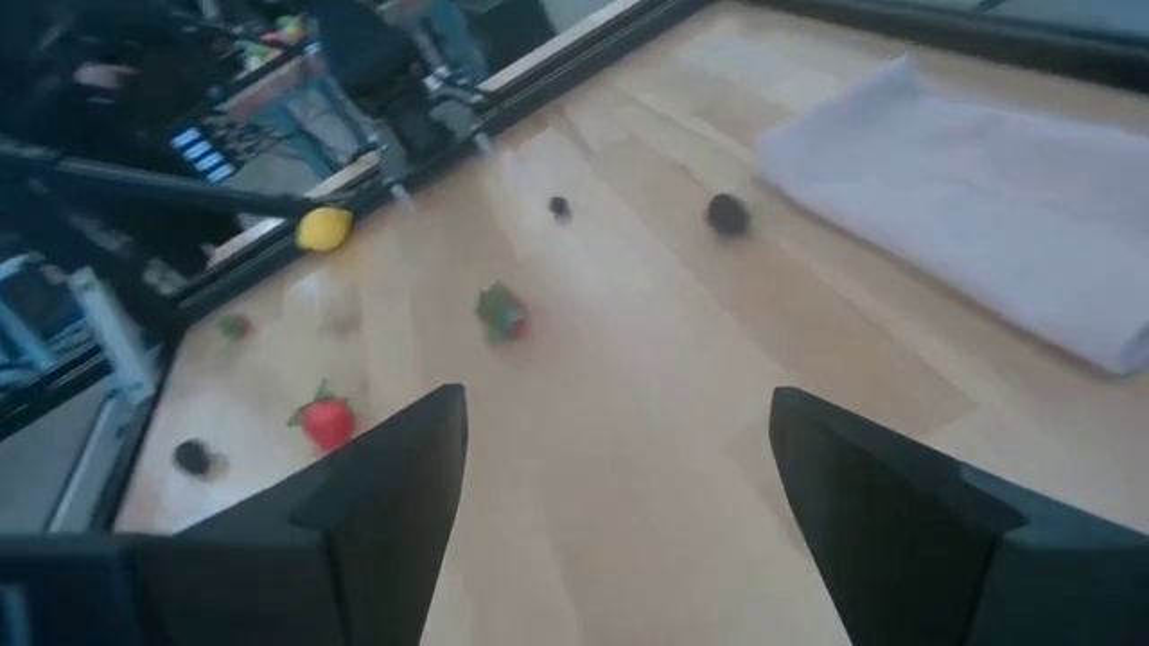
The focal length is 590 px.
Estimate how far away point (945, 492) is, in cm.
6.7
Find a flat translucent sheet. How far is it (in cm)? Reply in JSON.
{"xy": [970, 180], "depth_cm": 30.9}
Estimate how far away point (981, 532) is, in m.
0.061
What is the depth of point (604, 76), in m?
0.655
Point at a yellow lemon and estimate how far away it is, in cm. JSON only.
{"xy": [325, 228], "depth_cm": 62.0}
